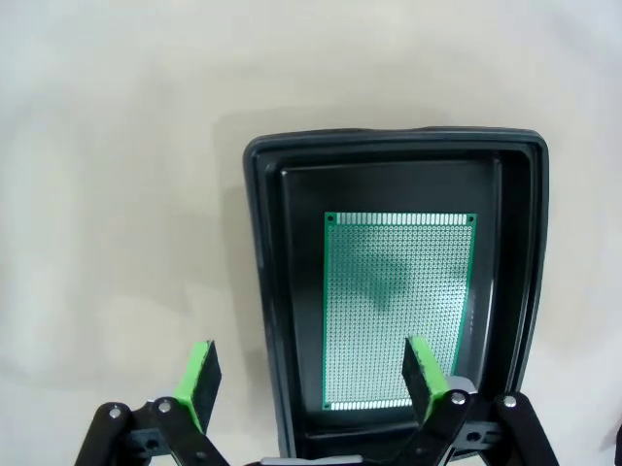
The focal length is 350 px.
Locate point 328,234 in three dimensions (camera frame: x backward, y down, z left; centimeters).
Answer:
(-16.5, -0.3, -1.1)

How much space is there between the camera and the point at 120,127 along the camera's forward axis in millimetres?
148

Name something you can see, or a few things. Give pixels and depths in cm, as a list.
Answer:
- shallow black plastic tray (265, 291): 14.1 cm
- thin green perforated circuit board (397, 308): 17.5 cm

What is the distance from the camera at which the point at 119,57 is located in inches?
5.52

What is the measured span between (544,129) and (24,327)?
0.336m

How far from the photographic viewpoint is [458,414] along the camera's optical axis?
8.5 centimetres

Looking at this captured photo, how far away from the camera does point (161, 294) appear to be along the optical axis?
0.166 m

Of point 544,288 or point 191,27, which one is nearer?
point 191,27

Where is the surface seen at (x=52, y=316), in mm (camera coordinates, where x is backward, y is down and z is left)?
(-165, 44, 147)

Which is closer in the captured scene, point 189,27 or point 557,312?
point 189,27

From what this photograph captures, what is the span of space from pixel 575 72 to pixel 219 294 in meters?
0.253

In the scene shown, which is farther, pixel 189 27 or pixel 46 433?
pixel 46 433

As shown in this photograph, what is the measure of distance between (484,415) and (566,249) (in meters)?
0.152

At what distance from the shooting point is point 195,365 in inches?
4.55

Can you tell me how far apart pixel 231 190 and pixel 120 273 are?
0.072m

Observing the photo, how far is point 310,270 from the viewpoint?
16.8cm

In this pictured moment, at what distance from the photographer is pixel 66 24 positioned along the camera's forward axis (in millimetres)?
132

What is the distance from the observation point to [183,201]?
158 millimetres
